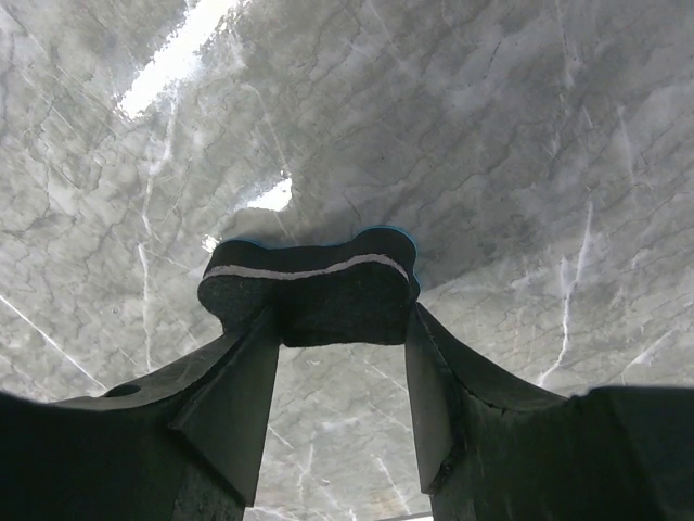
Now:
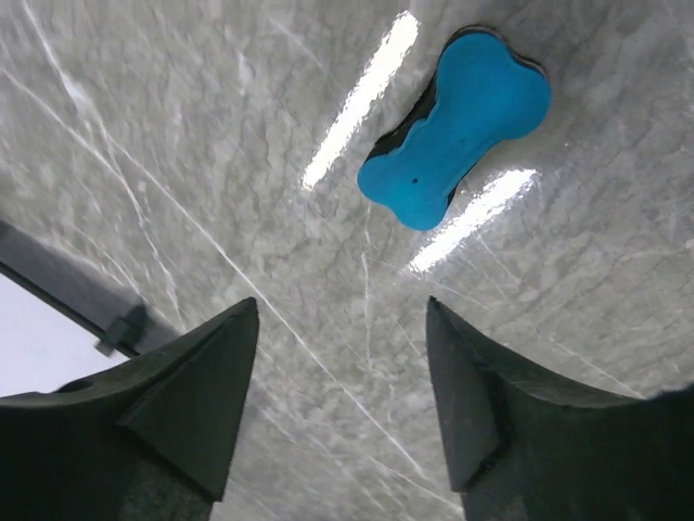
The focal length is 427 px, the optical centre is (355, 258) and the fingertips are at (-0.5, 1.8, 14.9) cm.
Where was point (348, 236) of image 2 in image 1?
[118, 219]
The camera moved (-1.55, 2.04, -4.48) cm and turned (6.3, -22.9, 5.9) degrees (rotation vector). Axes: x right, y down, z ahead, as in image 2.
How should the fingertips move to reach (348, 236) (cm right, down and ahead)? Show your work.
Same point in image 1: (118, 219)
Lens distortion: small
With the camera's turn undone = (118, 219) rotated by (-6.3, 22.9, -5.9) degrees = (309, 282)
Disparity in y = 282 − 236 = 46 px
Pixels from centre = 282 − 258 = 24 px
Depth = (focal length × move down − pixels from centre × move ahead) / disparity = (427 × 2.04 − 24 × (-4.48)) / 46 = (871.08 − (-107.52)) / 46 = 978.6 / 46 = 21.3 cm
Right of the camera = (x − centre x) × depth / focal length = (348 − 355) × 21.3 / 427 = -0.3 cm
Down from the camera = (y − centre y) × depth / focal length = (236 − 258) × 21.3 / 427 = -1.1 cm
Offset = (right, down, depth) − fingertips = (-0.3, -1.1, 21.3) − (-0.5, 1.8, 14.9) = (0.2, -2.9, 6.4) cm
Between the fingers? no
